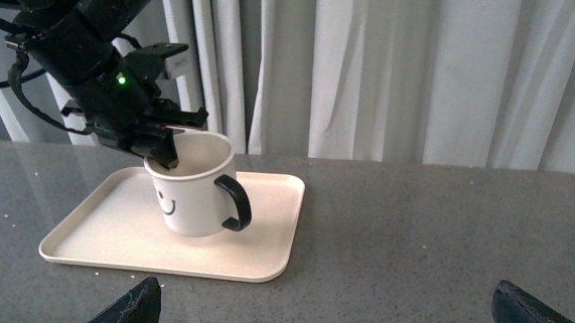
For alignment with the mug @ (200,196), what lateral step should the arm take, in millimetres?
left 105 millimetres
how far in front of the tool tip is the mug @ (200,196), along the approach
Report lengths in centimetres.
28.4 centimetres
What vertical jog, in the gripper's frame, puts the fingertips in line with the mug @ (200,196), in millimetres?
down 134 millimetres
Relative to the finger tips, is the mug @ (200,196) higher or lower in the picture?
higher
